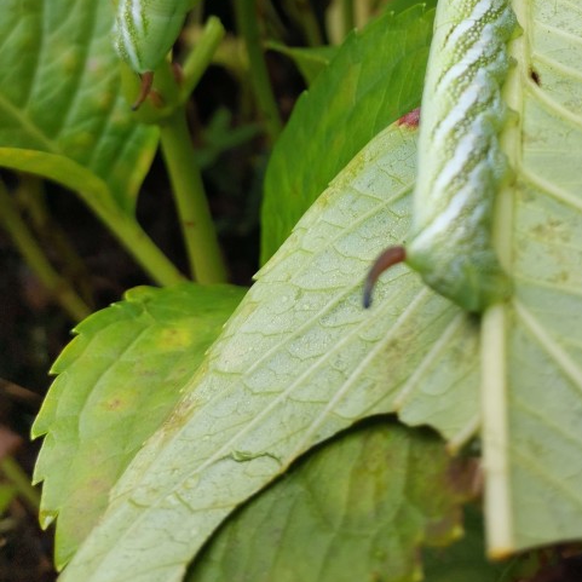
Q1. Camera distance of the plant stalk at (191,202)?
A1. 0.297 m.

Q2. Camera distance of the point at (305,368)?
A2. 0.221 m.

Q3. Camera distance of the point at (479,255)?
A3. 0.205 m.

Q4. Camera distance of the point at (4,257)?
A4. 0.362 m.

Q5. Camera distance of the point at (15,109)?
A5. 0.293 m.

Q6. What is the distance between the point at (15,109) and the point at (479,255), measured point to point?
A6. 0.126 m.

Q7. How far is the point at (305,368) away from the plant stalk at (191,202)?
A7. 0.082 m.

